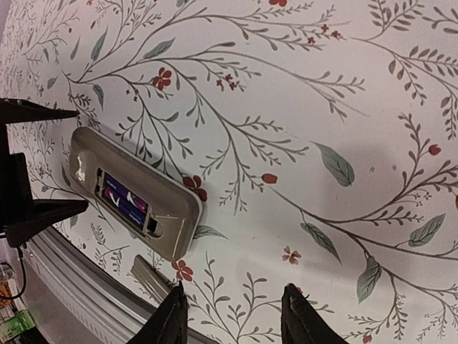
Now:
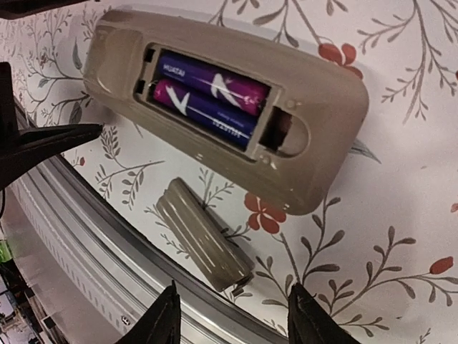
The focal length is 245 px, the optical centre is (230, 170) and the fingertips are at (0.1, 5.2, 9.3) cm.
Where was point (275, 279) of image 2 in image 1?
[201, 307]
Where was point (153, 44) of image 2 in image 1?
[100, 168]
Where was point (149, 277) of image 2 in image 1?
[139, 316]
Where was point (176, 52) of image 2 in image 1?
[111, 176]
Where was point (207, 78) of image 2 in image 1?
[125, 192]
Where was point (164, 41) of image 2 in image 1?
[105, 169]
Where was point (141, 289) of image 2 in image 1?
[135, 325]
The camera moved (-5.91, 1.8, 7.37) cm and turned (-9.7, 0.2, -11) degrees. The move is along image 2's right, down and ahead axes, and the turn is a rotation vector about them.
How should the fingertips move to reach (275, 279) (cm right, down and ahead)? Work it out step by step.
Same point in image 1: (201, 307)
Lens distortion: too large to triangulate
Depth ~ 10.3 cm
Right of the camera ~ 2.1 cm
Down from the camera ~ 5.0 cm
Offset = (right, down, depth) - fingertips = (2.1, 5.0, 10.3) - (0.1, 5.2, 9.3) = (2.0, -0.2, 1.0) cm
Is that point where the fingertips would close? maybe
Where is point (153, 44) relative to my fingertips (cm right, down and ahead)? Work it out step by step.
Same point in image 1: (100, 168)
Lens distortion: too large to triangulate
Depth ~ 8.1 cm
Right of the camera ~ -2.9 cm
Down from the camera ~ -4.7 cm
Offset = (right, down, depth) - fingertips = (-2.9, -4.7, 8.1) - (0.1, 5.2, 9.3) = (-3.0, -9.9, -1.2) cm
Is that point where the fingertips would close? no
